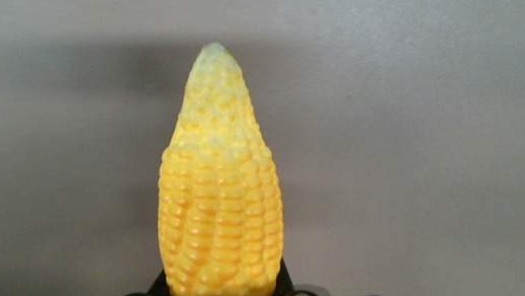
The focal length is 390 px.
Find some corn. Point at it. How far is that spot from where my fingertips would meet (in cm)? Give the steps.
Where the fingertips would meet: pixel (228, 265), depth ≈ 16.4 cm
Corn: pixel (222, 207), depth ≈ 11.5 cm
Forward = object depth - fingertip depth = 11.5 - 16.4 = -4.9 cm
Right of the fingertips ≈ 0.1 cm
Down from the fingertips ≈ -3.5 cm
Total distance = √(forward² + right² + down²) = √((-4.9)² + 0.1² + (-3.5)²) = 6.0 cm
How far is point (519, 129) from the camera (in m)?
0.22
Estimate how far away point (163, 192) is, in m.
0.12
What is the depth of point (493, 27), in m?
0.21
